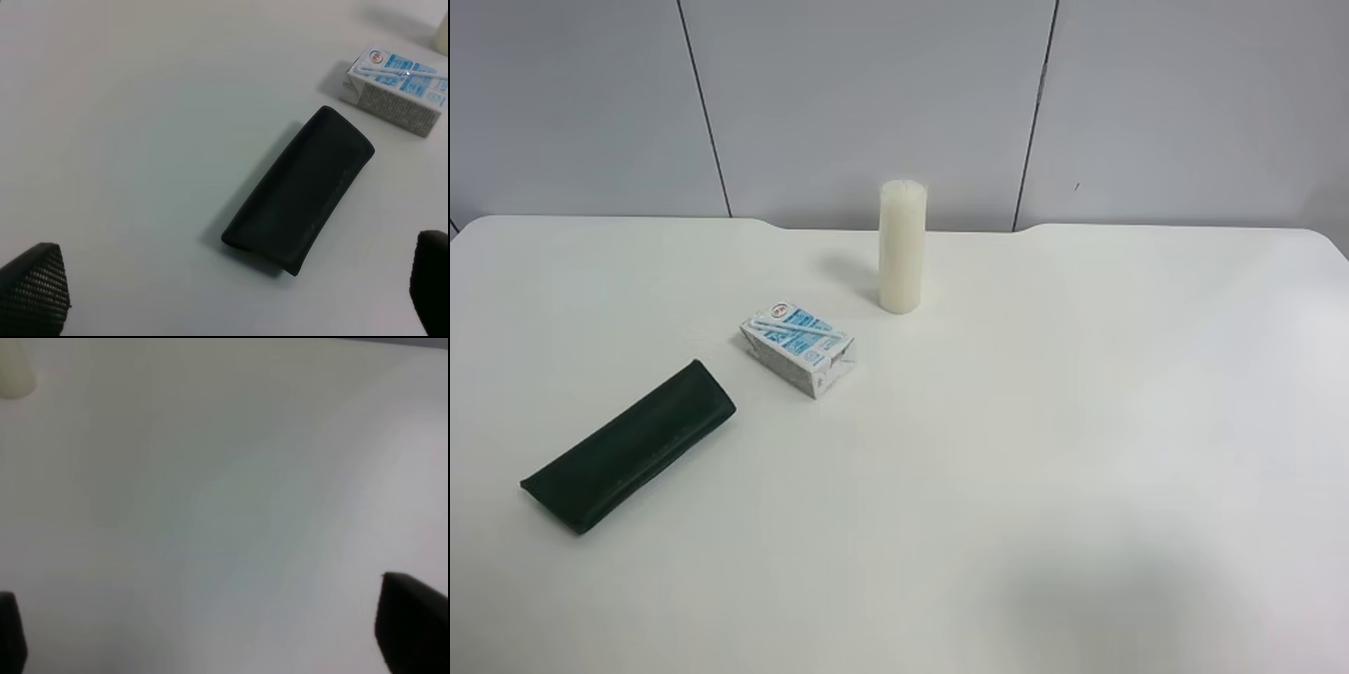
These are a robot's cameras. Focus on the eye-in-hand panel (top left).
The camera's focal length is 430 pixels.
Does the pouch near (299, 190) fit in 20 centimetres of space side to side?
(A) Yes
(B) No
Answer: (A) Yes
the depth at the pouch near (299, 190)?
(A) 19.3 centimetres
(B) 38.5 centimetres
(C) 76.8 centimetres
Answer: (B) 38.5 centimetres
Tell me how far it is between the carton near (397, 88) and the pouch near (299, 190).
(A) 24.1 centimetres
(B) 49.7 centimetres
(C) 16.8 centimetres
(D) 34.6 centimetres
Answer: (C) 16.8 centimetres
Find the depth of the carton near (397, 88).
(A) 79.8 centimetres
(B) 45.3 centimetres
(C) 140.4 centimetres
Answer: (B) 45.3 centimetres
